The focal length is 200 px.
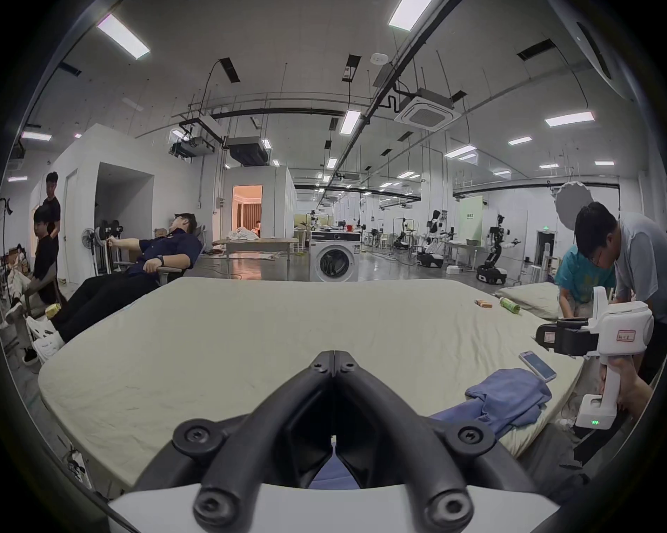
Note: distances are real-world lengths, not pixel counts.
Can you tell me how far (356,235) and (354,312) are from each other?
1.65m

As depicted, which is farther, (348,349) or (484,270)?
(484,270)

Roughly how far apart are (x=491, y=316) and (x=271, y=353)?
3.087 feet

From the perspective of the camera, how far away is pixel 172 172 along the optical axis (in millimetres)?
4151

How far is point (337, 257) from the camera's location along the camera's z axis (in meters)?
2.43

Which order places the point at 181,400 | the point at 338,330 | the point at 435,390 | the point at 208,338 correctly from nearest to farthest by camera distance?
the point at 181,400 < the point at 435,390 < the point at 208,338 < the point at 338,330

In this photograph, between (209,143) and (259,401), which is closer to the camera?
(259,401)

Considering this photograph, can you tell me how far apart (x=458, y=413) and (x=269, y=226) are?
285.31 inches

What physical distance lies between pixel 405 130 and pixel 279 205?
6.05m

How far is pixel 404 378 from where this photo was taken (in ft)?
1.37

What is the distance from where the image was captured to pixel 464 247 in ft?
15.70

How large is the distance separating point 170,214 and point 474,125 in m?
10.82

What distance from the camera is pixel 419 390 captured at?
0.37 meters

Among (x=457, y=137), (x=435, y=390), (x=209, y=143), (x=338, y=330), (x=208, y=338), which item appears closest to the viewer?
(x=435, y=390)

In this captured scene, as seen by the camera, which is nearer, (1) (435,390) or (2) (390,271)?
(1) (435,390)

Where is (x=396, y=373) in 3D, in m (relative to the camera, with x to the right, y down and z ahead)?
(0.158, 0.268, 0.438)

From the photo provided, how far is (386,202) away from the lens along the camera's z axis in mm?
8269

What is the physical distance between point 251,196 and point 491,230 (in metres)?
7.60

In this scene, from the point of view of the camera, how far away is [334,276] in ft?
8.01

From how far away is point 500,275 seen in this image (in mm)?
3328

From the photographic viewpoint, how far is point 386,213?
8.33 m

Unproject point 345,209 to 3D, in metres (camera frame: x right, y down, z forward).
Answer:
(0.491, -2.410, 8.199)

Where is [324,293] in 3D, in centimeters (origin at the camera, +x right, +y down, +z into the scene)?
(-4.9, 13.7, 101.4)
